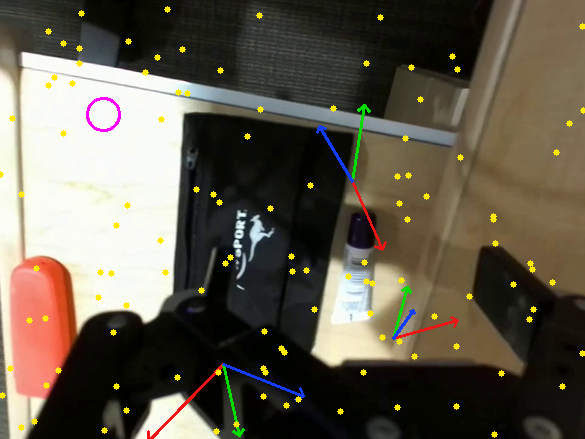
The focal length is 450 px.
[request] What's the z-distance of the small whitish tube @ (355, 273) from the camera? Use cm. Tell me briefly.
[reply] Estimated at 29.4 centimetres.
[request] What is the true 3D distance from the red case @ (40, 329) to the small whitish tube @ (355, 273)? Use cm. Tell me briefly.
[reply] roughly 23.1 centimetres
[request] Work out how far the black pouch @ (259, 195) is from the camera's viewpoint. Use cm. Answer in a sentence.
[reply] It's about 27.5 centimetres away.
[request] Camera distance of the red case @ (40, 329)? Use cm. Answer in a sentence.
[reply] I'd estimate 32.0 centimetres.
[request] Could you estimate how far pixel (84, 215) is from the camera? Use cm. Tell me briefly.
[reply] 30.5 centimetres.
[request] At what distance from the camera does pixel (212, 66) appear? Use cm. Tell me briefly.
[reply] Somewhere near 93.9 centimetres.
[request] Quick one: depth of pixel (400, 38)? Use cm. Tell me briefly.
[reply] Looks like 90.9 centimetres.
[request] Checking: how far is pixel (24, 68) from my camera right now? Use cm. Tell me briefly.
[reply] Estimated at 27.1 centimetres.
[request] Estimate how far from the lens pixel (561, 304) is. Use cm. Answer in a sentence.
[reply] Its depth is about 12.1 centimetres.
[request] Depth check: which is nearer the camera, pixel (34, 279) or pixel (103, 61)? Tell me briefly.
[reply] Closer: pixel (34, 279)
